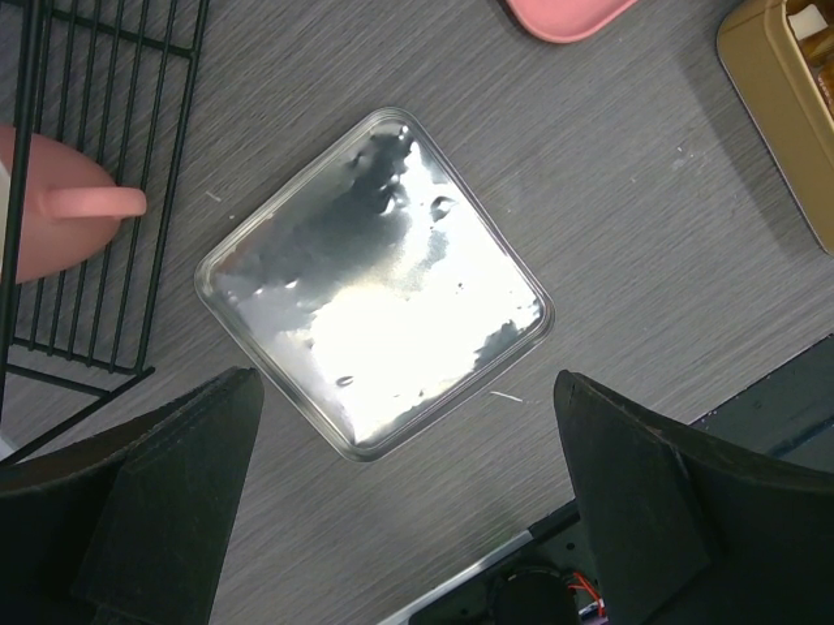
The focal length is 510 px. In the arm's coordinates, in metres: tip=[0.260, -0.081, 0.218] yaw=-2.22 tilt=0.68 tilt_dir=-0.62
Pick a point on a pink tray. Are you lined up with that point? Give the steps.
Pink tray: at (554, 20)
Going straight down, the gripper lands at: (416, 282)
Gap right in the image ≈ 0.083 m
Gap up in the image ≈ 0.161 m
Image right, in the arm's axes = (cos(yaw), sin(yaw)) = (cos(-2.22), sin(-2.22)) = (-0.605, -0.797)
Image up, in the arm's axes = (-sin(yaw), cos(yaw)) = (0.797, -0.605)
Move = gap right * image right + gap up * image up = 0.083 * (-0.605, -0.797) + 0.161 * (0.797, -0.605) = (0.078, -0.164) m
Goal = tip + move = (0.260, -0.081) + (0.078, -0.164) = (0.338, -0.245) m
Length of the move = sqrt(0.078^2 + (-0.164)^2) = 0.182 m
Lined up (within 0.02 m)? 0.182 >= 0.02, so no
